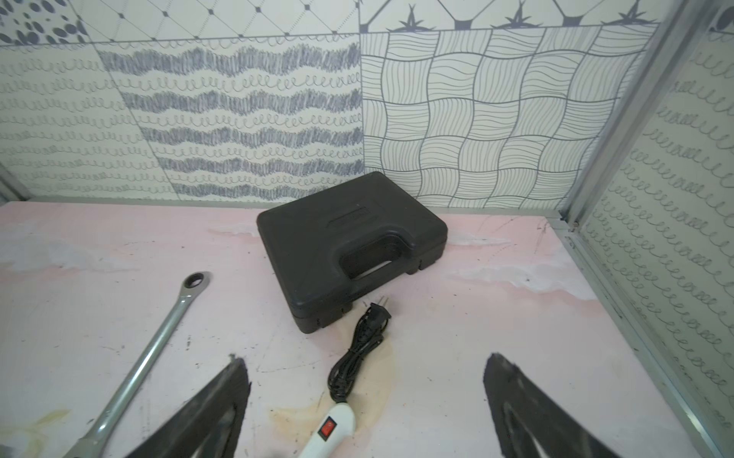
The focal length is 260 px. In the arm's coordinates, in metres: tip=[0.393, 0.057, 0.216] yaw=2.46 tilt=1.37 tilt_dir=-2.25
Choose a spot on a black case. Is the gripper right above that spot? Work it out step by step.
Black case: at (349, 247)
Spot straight below the gripper: below the image
Gap right in the image ≈ -0.023 m
Gap up in the image ≈ 0.206 m
Image right, in the arm's axes = (cos(yaw), sin(yaw)) = (cos(2.46), sin(2.46)) = (-0.777, 0.630)
Image up, in the arm's axes = (-sin(yaw), cos(yaw)) = (-0.630, -0.777)
Move = gap right · image right + gap up · image up = -0.023 · (-0.777, 0.630) + 0.206 · (-0.630, -0.777) = (-0.112, -0.175) m
Target = tip + move = (0.393, 0.057) + (-0.112, -0.175) = (0.281, -0.118) m
Length of the move = √((-0.112)² + (-0.175)²) = 0.208 m
Lined up (within 0.02 m)? 0.208 ≥ 0.02, so no
